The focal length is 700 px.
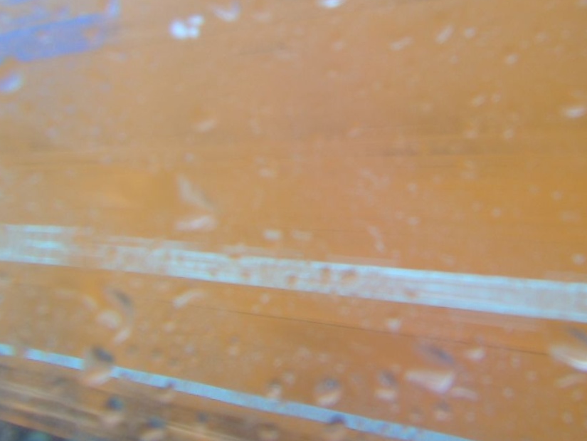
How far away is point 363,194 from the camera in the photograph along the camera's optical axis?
101 inches

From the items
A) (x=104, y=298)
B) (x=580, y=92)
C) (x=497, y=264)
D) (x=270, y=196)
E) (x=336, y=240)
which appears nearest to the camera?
(x=580, y=92)

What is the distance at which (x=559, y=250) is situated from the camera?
84.6 inches

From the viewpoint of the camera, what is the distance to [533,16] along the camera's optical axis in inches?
84.9

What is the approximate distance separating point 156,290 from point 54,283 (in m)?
0.82

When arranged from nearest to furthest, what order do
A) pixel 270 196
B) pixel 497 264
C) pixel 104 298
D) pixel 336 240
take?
pixel 497 264, pixel 336 240, pixel 270 196, pixel 104 298

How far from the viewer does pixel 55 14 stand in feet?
12.0

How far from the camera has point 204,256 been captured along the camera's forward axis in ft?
10.1

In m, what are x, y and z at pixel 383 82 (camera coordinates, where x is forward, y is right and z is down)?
(2.51, 0.33, -0.48)

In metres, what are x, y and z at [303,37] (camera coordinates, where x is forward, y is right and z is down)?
(2.73, 0.04, -0.70)

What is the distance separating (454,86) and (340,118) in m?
0.47

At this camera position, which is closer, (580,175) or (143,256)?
(580,175)

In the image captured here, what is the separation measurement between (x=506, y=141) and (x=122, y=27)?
1.98 m

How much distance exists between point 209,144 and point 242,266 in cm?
54

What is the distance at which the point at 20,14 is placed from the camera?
378cm

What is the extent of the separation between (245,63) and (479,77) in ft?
3.48

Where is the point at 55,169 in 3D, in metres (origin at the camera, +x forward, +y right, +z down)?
(3.67, -1.20, -0.25)

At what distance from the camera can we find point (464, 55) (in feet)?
7.58

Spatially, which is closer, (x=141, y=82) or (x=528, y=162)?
(x=528, y=162)

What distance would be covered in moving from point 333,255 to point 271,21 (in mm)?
935

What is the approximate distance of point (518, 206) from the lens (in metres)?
2.22

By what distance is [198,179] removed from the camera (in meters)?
3.08

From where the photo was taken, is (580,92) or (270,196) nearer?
(580,92)
